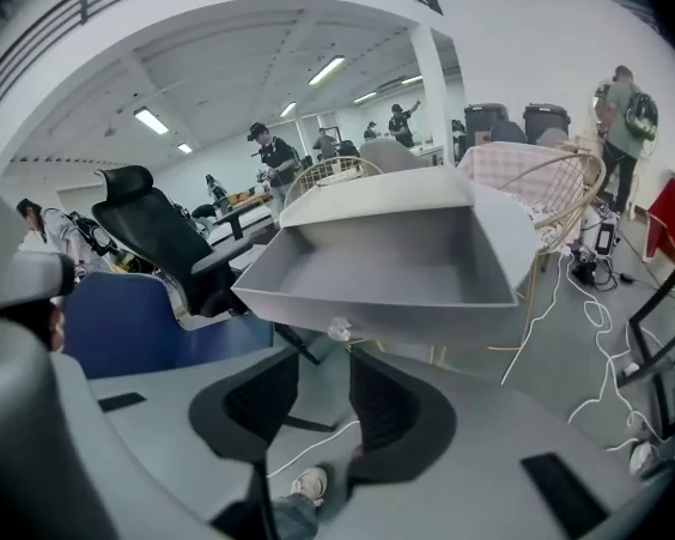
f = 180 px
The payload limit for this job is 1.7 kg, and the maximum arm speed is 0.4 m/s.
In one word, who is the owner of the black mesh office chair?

Unknown

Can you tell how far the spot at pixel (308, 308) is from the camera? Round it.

About 15 cm

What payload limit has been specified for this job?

The specified payload limit is 1.7 kg.

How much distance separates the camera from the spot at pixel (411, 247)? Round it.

About 22 cm

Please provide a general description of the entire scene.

The photo shows a busy indoor workspace with white walls, a grey floor and several people working in the background. An open, empty grey drawer with a clear knob is in the centre, in front of the dark gripper jaws. Office chairs, wire-framed chairs, dark bins and loose white cables surround it.

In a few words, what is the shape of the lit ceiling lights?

Long, narrow rectangles

